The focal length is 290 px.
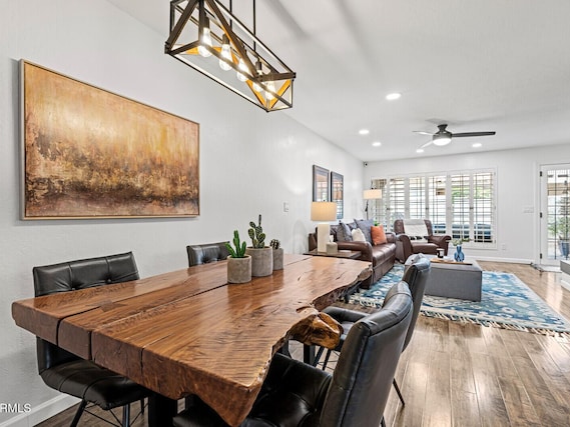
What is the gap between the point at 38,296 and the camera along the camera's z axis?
4.15 ft

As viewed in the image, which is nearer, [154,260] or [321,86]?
[154,260]

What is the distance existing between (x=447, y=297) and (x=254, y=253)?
3.26 m

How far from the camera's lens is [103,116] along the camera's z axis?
1.94m

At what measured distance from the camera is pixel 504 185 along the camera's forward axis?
22.1 feet

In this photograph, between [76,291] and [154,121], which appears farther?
[154,121]

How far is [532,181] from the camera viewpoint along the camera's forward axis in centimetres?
645

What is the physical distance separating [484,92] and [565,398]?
3183mm

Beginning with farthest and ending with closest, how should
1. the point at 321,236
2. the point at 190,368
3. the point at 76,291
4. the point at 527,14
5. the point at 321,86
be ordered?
the point at 321,236 → the point at 321,86 → the point at 527,14 → the point at 76,291 → the point at 190,368

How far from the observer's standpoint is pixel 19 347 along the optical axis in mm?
1581

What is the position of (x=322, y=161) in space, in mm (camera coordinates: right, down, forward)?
(695, -975, 5539)

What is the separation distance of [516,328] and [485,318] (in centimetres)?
27

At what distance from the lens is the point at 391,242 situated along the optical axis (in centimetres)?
621

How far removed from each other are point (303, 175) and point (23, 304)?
400 cm

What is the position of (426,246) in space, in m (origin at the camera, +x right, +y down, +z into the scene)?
(2.82, 0.66, 5.92)

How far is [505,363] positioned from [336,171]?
4.47 meters

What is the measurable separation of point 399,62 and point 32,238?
10.6 ft

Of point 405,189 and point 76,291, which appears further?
point 405,189

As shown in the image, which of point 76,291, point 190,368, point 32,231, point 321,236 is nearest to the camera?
point 190,368

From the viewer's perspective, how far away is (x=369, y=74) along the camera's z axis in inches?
122

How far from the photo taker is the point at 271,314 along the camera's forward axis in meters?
1.05

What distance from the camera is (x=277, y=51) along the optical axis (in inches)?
104

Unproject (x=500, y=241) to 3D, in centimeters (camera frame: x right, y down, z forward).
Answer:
(489, 64, 677)
